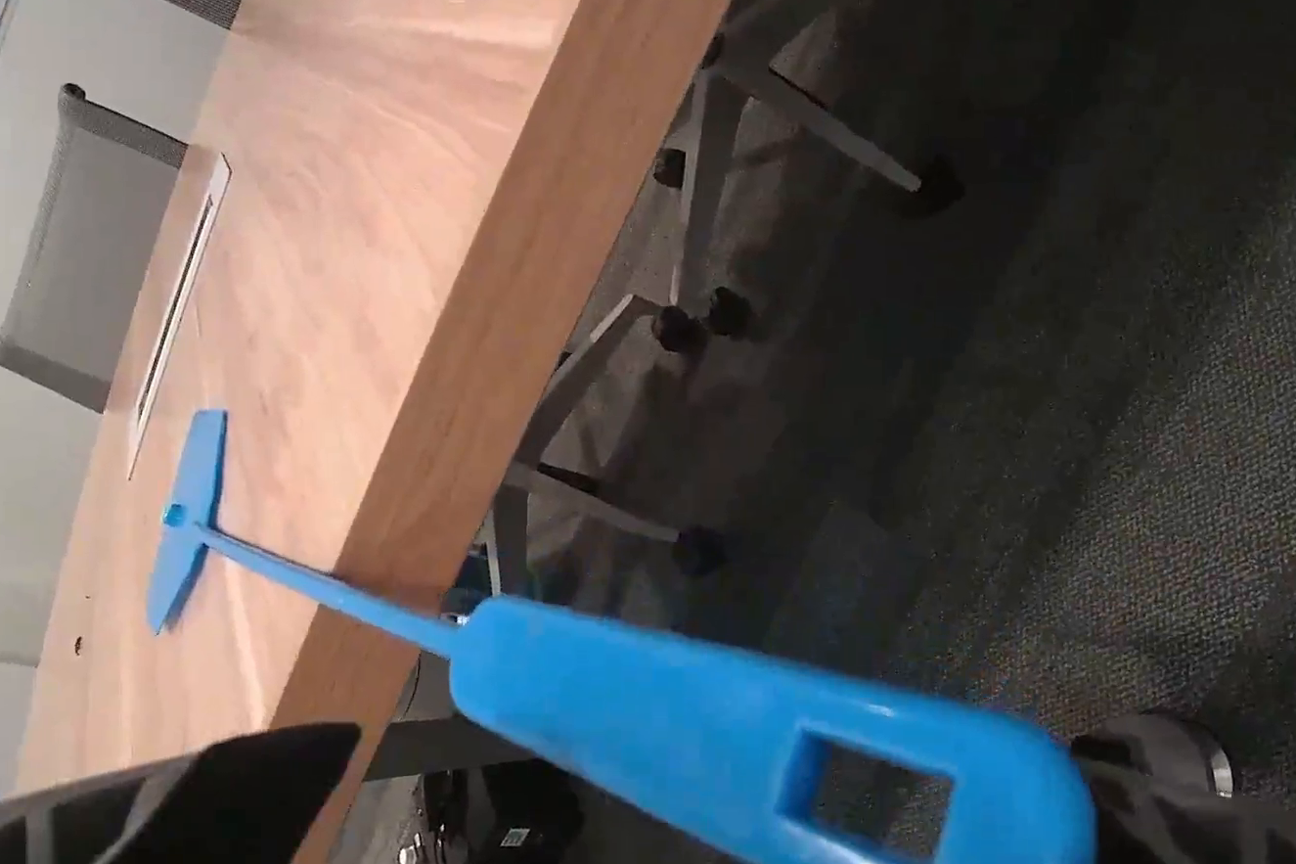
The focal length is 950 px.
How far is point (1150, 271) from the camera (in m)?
0.87
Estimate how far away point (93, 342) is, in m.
1.39
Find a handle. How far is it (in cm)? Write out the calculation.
Position in the image: (708, 735)
Edge pixels: (734, 856), (807, 668)
Apparent span = sqrt((807 - 734)^2 + (856 - 668)^2) = 202 px
Real span: about 2.1 cm
Depth = focal length * real span / apparent span = 950 * 2.1 / 202 = 9.9 cm
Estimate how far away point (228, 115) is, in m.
0.78
